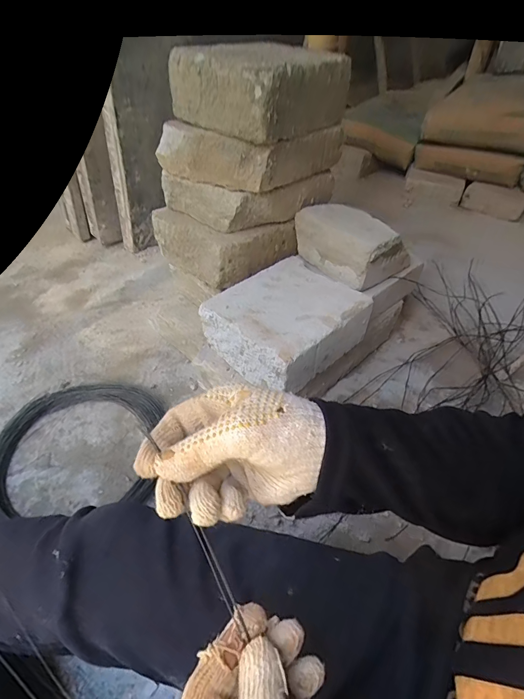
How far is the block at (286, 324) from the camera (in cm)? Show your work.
Edges: (238, 375), (347, 285)
True size ≈ 25.5 cm
Size in pixels = sqrt((347 - 238)^2 + (375 - 285)^2) = 141 px
Focal length ≈ 370 px
Distance from the camera = focal length * true size / size in pixels = 370 * 25.5 / 141 = 66.9 cm
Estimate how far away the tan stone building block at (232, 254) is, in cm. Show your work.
Edges: (153, 234), (296, 249)
True size ≈ 29.7 cm
Size in pixels = sqrt((296 - 153)^2 + (249 - 234)^2) = 144 px
Distance from the camera = focal length * true size / size in pixels = 370 * 29.7 / 144 = 76.3 cm
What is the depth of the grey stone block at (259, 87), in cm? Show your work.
Edges: (170, 88), (349, 88)
True size ≈ 31.0 cm
Size in pixels = 349 - 170 = 179 px
Distance from the camera = focal length * true size / size in pixels = 370 * 31.0 / 179 = 64.1 cm
